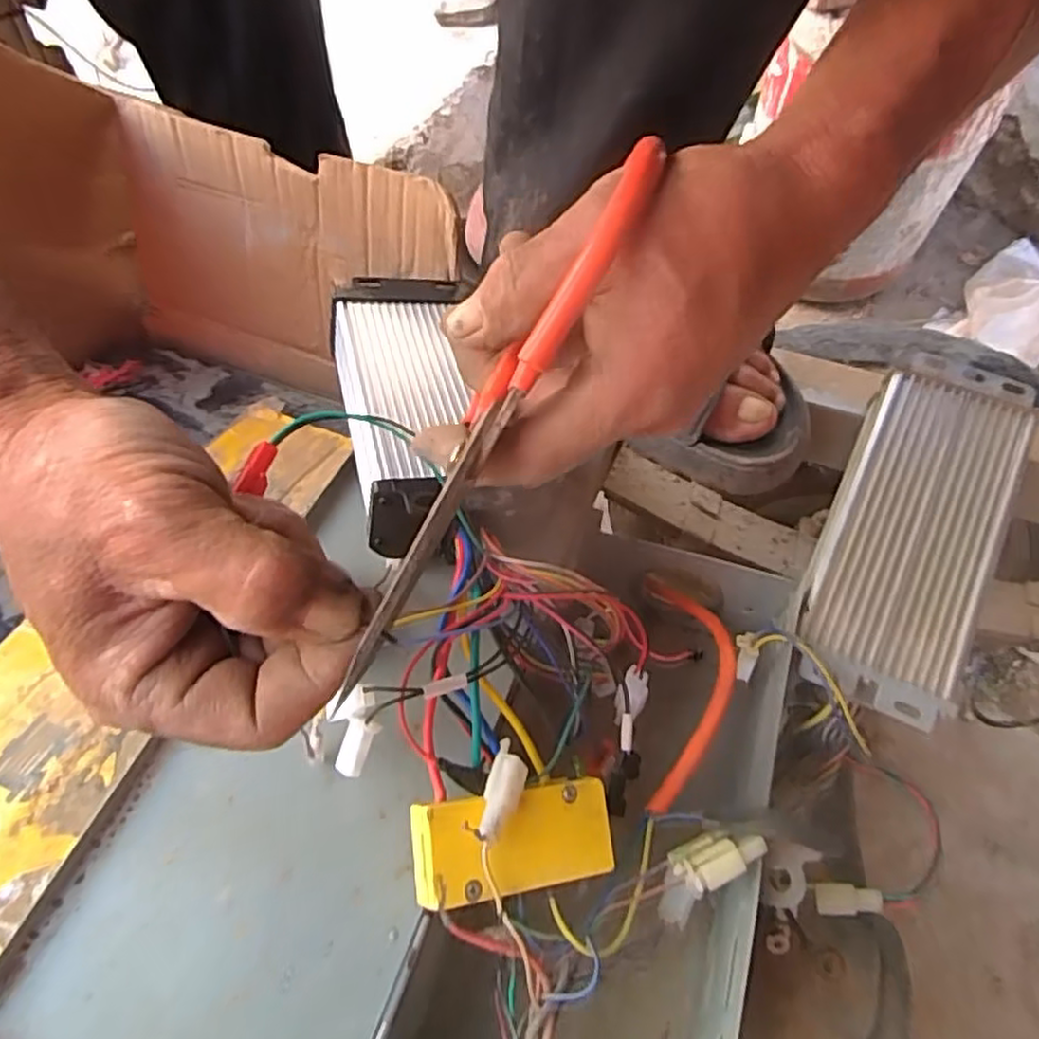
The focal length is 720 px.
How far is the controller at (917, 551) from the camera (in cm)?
39.2
